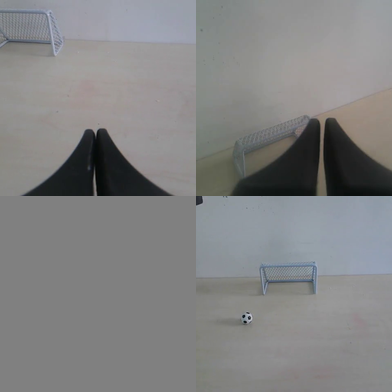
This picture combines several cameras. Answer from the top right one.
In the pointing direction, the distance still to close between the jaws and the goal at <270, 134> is 32.9 cm.
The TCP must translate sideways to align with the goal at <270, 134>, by 13.2 cm to the left.
